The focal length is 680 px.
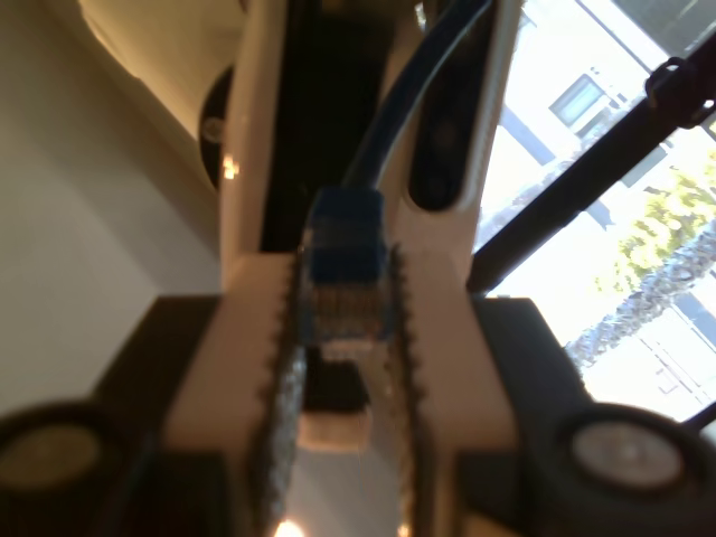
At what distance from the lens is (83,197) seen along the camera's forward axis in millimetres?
2167

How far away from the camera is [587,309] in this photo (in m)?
2.469

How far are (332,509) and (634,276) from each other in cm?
134.0

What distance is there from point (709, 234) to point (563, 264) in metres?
0.467

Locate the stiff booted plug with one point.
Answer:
[345, 293]

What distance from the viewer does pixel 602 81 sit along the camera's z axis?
8.117 ft

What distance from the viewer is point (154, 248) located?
7.631ft

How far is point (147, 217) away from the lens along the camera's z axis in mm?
2305

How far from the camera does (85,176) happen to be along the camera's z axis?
2170 mm

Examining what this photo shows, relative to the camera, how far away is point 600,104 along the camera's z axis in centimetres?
249.8

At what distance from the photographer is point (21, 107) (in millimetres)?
2050

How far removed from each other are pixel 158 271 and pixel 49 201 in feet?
1.343

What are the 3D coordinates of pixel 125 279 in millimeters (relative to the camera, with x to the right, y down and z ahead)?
(-759, 21, 2265)

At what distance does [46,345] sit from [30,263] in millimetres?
256

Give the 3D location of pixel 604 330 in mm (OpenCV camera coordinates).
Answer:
(906, 211, 2491)
